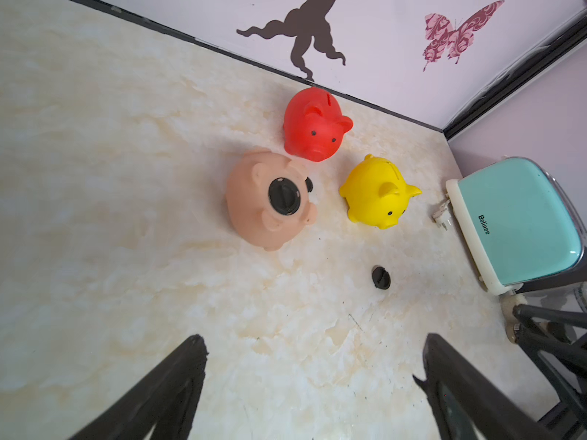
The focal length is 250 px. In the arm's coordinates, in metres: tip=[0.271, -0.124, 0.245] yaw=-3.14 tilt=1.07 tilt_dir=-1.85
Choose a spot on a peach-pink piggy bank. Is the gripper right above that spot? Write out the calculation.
Peach-pink piggy bank: pixel (270, 208)
Going straight down, the gripper lands at: (215, 360)
Error right in the image ≈ 0.019 m
Error up in the image ≈ 0.140 m
Image right, in the arm's axes = (cos(yaw), sin(yaw)) = (cos(-3.14), sin(-3.14)) = (-1.000, -0.002)
Image up, in the arm's axes = (-sin(yaw), cos(yaw)) = (0.002, -1.000)
Move = error right * image right + error up * image up = 0.019 * (-1.000, -0.002) + 0.140 * (0.002, -1.000) = (-0.019, -0.140) m
New position = tip + move = (0.271, -0.124) + (-0.019, -0.140) = (0.252, -0.264) m
Length of the move = sqrt((-0.019)^2 + (-0.140)^2) = 0.141 m
Lined up (within 0.02 m)? 0.141 >= 0.02, so no
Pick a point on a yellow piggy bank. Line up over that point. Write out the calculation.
Yellow piggy bank: pixel (376, 191)
Going straight down, the gripper lands at: (215, 360)
Error right in the image ≈ 0.194 m
Error up in the image ≈ 0.223 m
Image right, in the arm's axes = (cos(yaw), sin(yaw)) = (cos(-3.14), sin(-3.14)) = (-1.000, -0.002)
Image up, in the arm's axes = (-sin(yaw), cos(yaw)) = (0.002, -1.000)
Move = error right * image right + error up * image up = 0.194 * (-1.000, -0.002) + 0.223 * (0.002, -1.000) = (-0.194, -0.223) m
New position = tip + move = (0.271, -0.124) + (-0.194, -0.223) = (0.077, -0.347) m
Length of the move = sqrt((-0.194)^2 + (-0.223)^2) = 0.296 m
Already lined up (within 0.02 m)? 0.296 >= 0.02, so no
